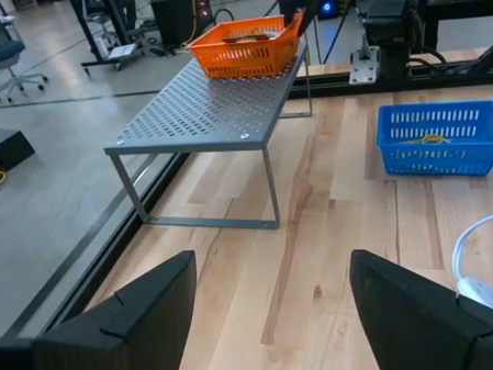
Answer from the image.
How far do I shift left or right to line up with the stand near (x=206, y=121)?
left: 5.8 cm
